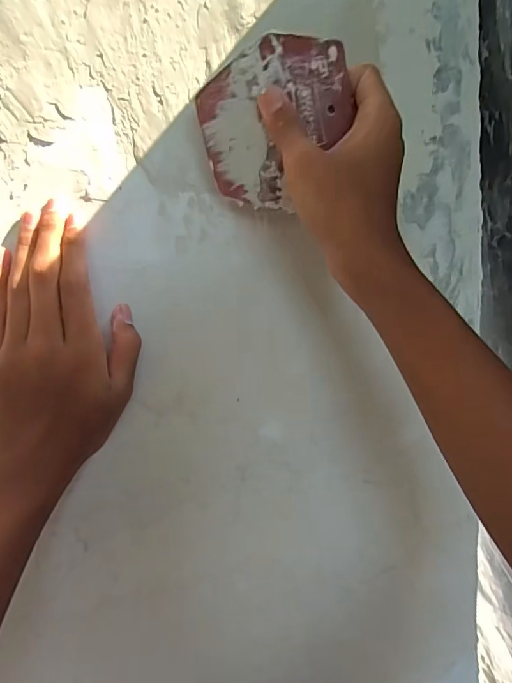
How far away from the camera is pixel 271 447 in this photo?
1.210 ft

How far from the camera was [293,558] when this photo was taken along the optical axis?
1.291ft

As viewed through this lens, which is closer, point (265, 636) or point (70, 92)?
point (70, 92)

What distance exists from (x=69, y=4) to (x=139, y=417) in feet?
0.88

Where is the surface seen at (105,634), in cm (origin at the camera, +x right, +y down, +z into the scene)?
(-11.9, 23.1, 35.0)

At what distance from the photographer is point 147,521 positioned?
344 mm

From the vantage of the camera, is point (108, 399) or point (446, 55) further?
point (446, 55)

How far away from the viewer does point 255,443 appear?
363mm

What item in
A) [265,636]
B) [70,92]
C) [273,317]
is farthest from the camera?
[265,636]

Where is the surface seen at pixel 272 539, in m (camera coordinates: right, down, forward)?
(0.015, 0.172, 0.386)

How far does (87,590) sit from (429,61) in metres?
0.49

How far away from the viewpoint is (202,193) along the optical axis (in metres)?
0.32

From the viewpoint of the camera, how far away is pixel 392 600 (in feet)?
1.44

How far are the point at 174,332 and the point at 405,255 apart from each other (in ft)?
0.55

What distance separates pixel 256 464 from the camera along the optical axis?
0.37 meters

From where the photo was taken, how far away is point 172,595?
1.190 feet

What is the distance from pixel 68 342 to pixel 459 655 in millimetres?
522

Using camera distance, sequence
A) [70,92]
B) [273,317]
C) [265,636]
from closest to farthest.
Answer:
[70,92] < [273,317] < [265,636]

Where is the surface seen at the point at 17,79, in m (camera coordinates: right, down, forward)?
(-0.143, -0.157, 0.266)

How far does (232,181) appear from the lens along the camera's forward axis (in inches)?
11.72

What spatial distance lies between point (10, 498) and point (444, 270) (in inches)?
14.57

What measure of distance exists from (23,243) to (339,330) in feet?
0.77

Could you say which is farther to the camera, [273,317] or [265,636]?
[265,636]
